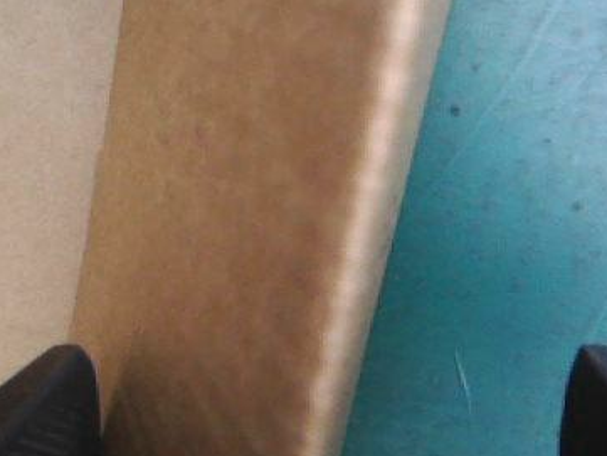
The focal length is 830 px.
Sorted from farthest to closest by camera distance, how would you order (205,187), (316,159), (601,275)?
(601,275) > (205,187) > (316,159)

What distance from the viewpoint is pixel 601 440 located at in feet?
0.35

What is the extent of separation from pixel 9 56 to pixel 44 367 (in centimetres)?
9.7

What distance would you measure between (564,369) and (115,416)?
0.09 metres

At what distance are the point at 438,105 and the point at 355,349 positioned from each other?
10.0 centimetres

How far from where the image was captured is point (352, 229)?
0.08 metres

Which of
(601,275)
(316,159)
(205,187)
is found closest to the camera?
(316,159)

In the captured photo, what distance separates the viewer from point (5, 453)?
0.09 meters

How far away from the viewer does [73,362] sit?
0.371ft

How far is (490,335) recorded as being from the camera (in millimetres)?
175

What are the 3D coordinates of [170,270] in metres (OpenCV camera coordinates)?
(-0.018, 0.006, 0.115)

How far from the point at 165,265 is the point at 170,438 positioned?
0.02m

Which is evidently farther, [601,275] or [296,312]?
[601,275]

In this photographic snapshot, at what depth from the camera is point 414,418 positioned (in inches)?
7.09

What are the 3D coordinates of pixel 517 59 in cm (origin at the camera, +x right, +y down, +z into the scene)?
(4.3, -3.4, 16.6)

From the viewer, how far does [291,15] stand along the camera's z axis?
0.09 m

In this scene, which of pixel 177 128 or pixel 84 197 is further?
pixel 84 197

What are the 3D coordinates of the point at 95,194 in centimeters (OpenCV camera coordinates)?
(-4.3, -0.7, 17.1)

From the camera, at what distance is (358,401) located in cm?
18.2

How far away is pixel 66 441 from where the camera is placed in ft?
0.36

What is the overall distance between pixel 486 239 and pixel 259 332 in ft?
0.31
